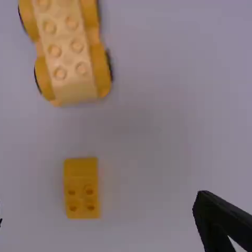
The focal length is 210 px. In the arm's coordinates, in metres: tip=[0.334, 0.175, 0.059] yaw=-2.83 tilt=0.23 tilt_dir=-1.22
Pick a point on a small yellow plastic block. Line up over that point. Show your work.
Small yellow plastic block: pixel (81, 181)
Spot straight below the gripper: (98, 143)
Offset right in the image ~ -0.015 m
Offset up in the image ~ -0.025 m
Image right, in the arm's axes = (cos(yaw), sin(yaw)) = (cos(-2.83), sin(-2.83)) = (-0.952, -0.307)
Image up, in the arm's axes = (-sin(yaw), cos(yaw)) = (0.307, -0.952)
Move = offset right * image right + offset up * image up = -0.015 * (-0.952, -0.307) + (-0.025) * (0.307, -0.952) = (0.007, 0.028) m
New position = tip + move = (0.334, 0.175) + (0.007, 0.028) = (0.341, 0.203) m
Distance to move = sqrt(0.007**2 + 0.028**2) = 0.029 m
Lined up before moving (within 0.02 m)? 0.029 >= 0.02, so no
